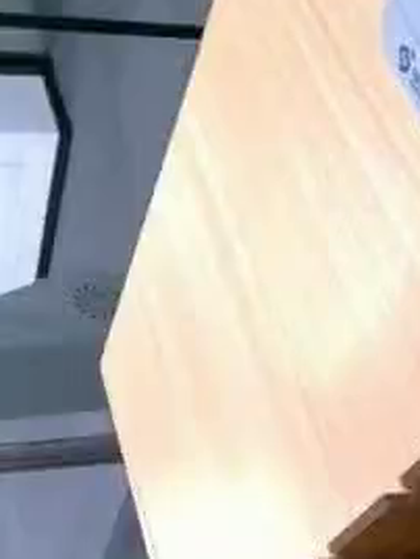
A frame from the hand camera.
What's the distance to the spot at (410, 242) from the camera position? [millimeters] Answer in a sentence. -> It's 376 mm away.
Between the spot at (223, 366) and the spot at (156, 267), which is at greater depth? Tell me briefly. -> The spot at (156, 267), I'd say.
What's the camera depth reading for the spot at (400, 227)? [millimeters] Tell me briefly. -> 384 mm from the camera.
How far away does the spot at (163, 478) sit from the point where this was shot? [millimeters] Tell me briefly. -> Roughly 640 mm.
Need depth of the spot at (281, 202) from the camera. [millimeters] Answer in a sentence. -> The spot at (281, 202) sits about 478 mm away.
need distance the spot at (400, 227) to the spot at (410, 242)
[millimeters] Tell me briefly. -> Looks like 11 mm.
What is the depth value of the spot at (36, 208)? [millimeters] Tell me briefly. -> 4000 mm, roughly.
